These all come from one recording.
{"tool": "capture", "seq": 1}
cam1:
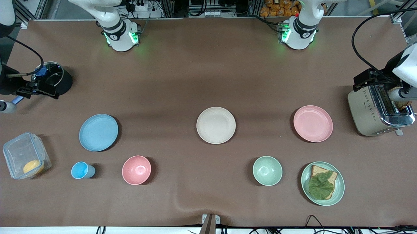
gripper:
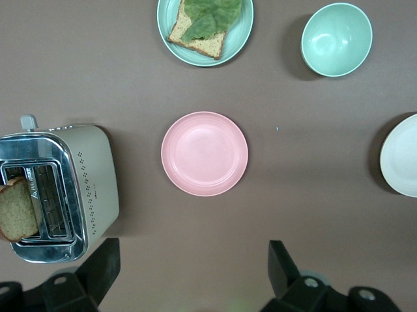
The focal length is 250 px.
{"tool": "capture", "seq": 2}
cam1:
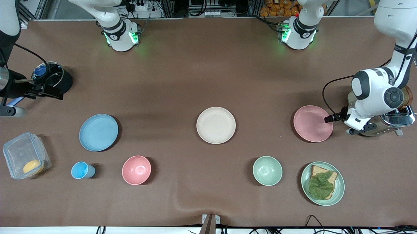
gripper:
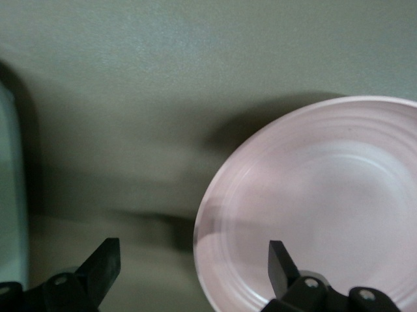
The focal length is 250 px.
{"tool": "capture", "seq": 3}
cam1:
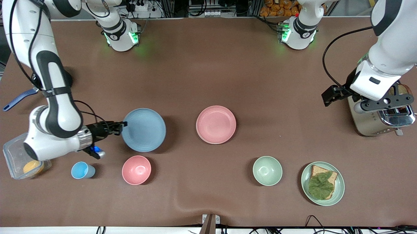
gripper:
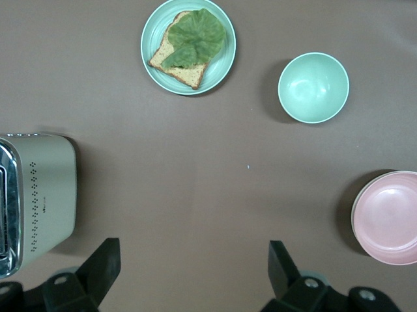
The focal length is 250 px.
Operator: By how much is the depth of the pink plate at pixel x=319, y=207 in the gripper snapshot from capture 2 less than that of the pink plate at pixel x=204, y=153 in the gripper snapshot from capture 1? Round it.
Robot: 16 inches.
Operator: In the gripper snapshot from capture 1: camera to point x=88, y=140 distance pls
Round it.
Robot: Around 20 inches.
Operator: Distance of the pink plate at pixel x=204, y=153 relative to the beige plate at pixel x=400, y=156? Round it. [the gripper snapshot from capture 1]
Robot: Around 17 inches.
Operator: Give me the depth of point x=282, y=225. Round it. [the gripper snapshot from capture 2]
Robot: Around 7 inches.
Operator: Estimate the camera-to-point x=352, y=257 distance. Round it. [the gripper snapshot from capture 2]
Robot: Around 8 inches.
